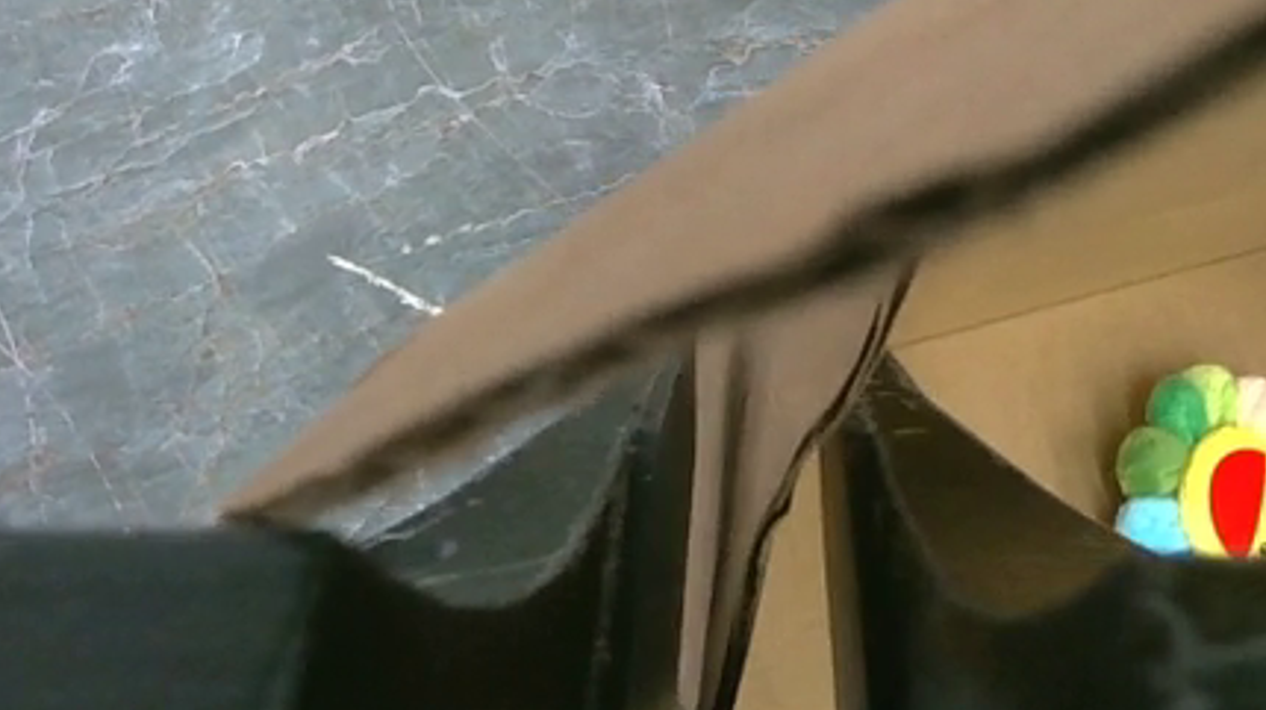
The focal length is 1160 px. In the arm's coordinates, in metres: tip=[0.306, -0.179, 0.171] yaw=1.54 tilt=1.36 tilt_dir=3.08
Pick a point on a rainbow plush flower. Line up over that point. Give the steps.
Rainbow plush flower: pixel (1220, 478)
Spot straight below the gripper: (657, 549)
Offset right in the image: about 0.141 m
Offset up in the image: about 0.016 m
Image right, in the arm's axes = (cos(yaw), sin(yaw)) = (cos(1.54), sin(1.54)) = (0.031, 1.000)
Image up, in the arm's axes = (-sin(yaw), cos(yaw)) = (-1.000, 0.031)
Move = offset right * image right + offset up * image up = 0.141 * (0.031, 1.000) + 0.016 * (-1.000, 0.031) = (-0.012, 0.141) m
Goal = tip + move = (0.306, -0.179) + (-0.012, 0.141) = (0.294, -0.038) m
Distance to move = sqrt((-0.012)^2 + 0.141^2) = 0.142 m
Lined up to begin with (within 0.02 m)? 0.142 >= 0.02, so no
